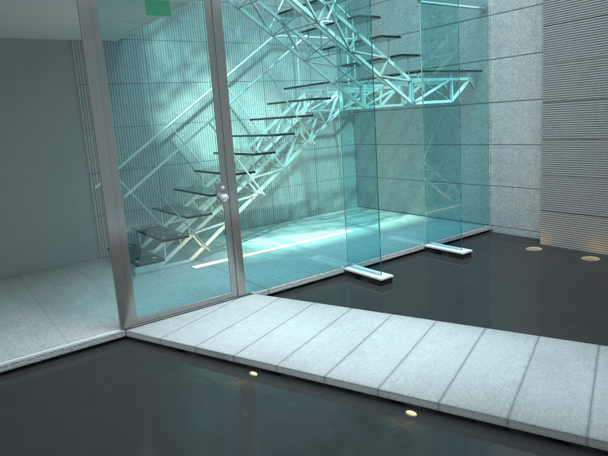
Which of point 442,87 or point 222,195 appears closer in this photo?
point 222,195

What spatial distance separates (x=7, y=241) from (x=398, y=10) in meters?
3.83

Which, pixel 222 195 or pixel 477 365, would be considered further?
pixel 222 195

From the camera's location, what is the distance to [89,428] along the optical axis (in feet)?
7.40

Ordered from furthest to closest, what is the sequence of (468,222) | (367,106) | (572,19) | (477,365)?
(468,222) → (572,19) → (367,106) → (477,365)

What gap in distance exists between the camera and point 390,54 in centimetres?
425

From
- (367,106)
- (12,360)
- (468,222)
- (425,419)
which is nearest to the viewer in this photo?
(425,419)

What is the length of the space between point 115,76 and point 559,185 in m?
3.60

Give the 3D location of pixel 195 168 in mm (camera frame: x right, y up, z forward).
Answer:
(-696, 261, 3360)

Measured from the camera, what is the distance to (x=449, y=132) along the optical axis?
4.36m

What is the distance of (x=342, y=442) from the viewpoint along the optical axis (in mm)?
2050

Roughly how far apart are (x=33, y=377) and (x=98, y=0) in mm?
2066

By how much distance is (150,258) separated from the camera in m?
3.25

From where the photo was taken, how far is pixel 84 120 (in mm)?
4794

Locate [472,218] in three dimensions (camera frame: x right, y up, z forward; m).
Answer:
(1.64, -0.09, 5.11)

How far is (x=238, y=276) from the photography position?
3617 mm

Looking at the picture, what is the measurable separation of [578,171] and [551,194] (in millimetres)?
304

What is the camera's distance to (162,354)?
2.94 m

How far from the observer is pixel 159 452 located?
6.76 feet

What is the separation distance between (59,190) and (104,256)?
0.75 m

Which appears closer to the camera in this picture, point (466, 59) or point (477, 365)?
point (477, 365)

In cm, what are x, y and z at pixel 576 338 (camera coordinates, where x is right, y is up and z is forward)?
(145, -68, 281)

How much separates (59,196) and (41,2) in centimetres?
196
